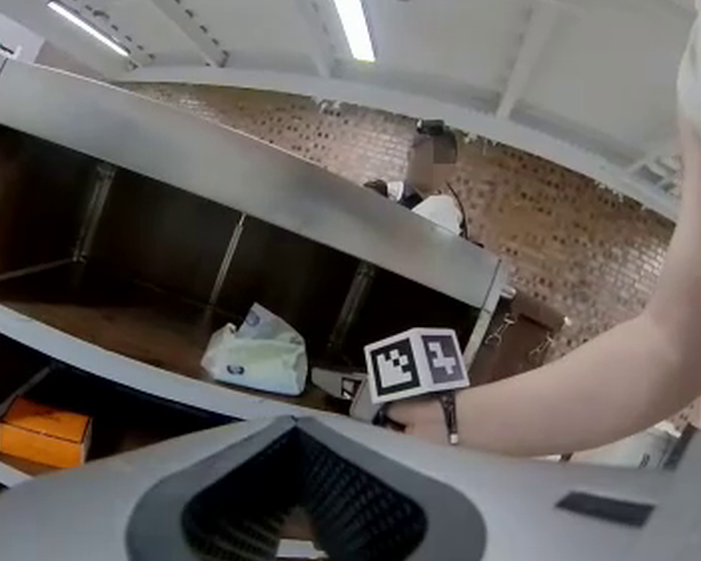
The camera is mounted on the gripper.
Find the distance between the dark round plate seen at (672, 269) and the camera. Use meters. This image doesn't seem to have a dark round plate in it.
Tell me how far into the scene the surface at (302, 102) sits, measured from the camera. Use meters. 2.60m
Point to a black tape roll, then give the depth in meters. There isn't a black tape roll in this view.
